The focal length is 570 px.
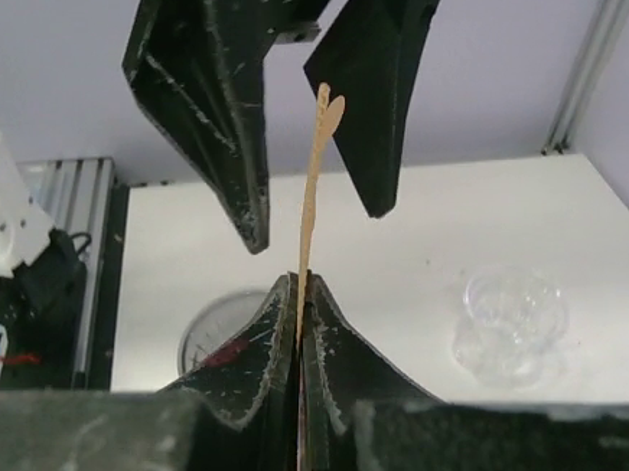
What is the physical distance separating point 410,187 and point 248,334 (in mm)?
741

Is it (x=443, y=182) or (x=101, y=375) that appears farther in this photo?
(x=443, y=182)

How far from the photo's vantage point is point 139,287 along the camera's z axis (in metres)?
0.676

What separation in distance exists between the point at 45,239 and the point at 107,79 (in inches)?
12.31

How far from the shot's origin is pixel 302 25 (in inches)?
8.80

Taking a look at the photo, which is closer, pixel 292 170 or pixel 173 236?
pixel 173 236

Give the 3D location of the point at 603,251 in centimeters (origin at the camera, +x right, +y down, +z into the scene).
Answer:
(38.5, 2.1, 74.9)

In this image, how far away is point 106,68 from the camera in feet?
2.424

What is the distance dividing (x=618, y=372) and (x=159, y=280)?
0.534 metres

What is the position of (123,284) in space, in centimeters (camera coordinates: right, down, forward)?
(-22.9, 5.8, 67.8)

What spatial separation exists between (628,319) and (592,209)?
19.2cm

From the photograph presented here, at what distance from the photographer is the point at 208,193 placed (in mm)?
795

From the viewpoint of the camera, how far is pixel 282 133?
859mm

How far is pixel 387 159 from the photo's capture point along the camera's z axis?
22.3 cm

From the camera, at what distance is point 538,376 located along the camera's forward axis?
2.014ft

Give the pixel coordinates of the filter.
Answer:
(316, 147)

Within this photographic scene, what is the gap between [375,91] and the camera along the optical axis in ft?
0.715

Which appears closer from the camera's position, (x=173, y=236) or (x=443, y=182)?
(x=173, y=236)
